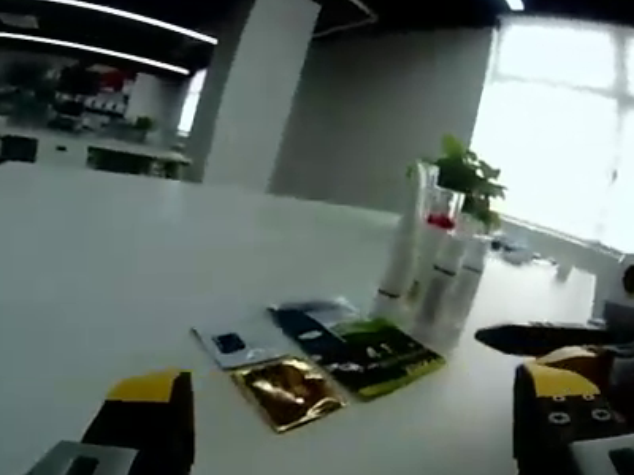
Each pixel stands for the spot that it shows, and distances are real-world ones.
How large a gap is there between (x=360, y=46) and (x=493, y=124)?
1.704m

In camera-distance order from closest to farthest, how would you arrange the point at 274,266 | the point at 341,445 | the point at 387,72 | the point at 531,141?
the point at 341,445
the point at 274,266
the point at 531,141
the point at 387,72

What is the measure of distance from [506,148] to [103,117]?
505.8 cm

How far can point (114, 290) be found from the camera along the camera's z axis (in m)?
0.287

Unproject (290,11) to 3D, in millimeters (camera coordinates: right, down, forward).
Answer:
(-288, -2056, 2575)

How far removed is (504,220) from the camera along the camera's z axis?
2.128 metres

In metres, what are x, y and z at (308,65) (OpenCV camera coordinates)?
(-0.138, -2.041, 3.639)

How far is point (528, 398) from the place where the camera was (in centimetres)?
7.8

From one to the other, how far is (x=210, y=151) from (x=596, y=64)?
10.419 ft

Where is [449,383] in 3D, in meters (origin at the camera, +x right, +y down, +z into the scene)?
(0.116, 0.134, 0.266)

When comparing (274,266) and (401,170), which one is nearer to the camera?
(274,266)

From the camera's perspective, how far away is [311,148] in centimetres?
348.9

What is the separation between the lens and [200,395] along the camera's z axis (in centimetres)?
19.5

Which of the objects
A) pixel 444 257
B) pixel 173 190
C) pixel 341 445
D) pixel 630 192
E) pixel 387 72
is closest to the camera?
pixel 341 445

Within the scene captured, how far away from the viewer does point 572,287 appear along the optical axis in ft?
2.811

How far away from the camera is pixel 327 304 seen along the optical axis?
0.383 meters

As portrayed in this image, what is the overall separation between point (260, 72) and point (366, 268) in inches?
103.27

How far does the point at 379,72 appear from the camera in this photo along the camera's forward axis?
291.0 cm

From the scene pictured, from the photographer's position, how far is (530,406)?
74 millimetres

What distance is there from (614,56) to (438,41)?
1.559 m

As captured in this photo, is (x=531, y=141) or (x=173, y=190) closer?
(x=173, y=190)

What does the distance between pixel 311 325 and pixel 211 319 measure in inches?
3.84

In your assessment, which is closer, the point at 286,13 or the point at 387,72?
the point at 286,13
